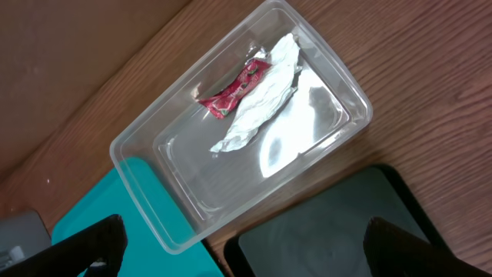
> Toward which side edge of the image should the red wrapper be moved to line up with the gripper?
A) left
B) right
B) right
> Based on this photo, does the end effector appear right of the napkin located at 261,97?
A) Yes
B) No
B) No
